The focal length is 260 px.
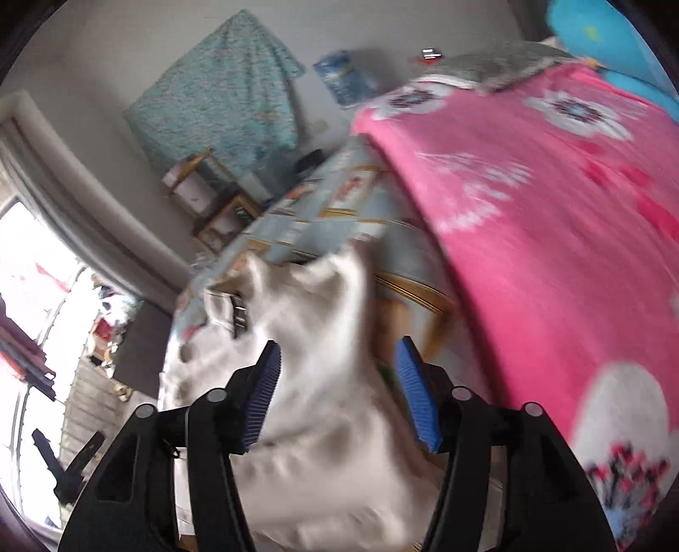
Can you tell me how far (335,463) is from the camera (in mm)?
201

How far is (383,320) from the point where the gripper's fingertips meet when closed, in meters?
0.145

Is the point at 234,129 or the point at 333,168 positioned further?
the point at 234,129

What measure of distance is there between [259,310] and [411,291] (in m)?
0.227

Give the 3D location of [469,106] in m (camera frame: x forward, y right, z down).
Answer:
(0.404, 0.278, -0.363)

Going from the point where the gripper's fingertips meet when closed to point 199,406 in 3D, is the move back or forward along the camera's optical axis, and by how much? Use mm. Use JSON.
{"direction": "back", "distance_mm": 64}

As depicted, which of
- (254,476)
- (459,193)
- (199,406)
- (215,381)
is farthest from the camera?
(215,381)

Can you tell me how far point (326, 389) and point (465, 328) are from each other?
0.145 metres

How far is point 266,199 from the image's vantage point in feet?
6.494

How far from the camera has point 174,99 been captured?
4.279 ft

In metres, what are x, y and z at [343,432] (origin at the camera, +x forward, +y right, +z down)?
(0.219, 0.006, 0.144)

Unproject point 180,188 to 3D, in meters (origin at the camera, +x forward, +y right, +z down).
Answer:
(1.537, -1.114, -0.657)

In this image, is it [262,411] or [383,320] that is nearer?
[262,411]

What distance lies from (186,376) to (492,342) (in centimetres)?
47.7

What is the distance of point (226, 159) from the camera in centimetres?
174.8

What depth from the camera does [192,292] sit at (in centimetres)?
68.0

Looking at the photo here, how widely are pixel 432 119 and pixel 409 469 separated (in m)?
0.566

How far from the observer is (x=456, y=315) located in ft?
0.762

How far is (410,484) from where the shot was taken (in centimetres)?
15.0

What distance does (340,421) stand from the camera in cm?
22.8

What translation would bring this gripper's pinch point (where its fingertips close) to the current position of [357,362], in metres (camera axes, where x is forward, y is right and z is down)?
(0.106, 0.018, 0.040)

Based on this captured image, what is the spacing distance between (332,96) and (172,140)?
1.269m

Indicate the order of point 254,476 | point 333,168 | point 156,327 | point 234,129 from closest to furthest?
point 254,476, point 333,168, point 156,327, point 234,129

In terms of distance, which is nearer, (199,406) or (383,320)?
(199,406)

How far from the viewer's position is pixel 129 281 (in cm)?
132.5

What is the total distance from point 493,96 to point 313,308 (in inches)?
23.08

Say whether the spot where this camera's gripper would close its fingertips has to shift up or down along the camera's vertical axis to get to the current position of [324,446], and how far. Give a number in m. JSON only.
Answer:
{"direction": "down", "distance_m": 0.126}
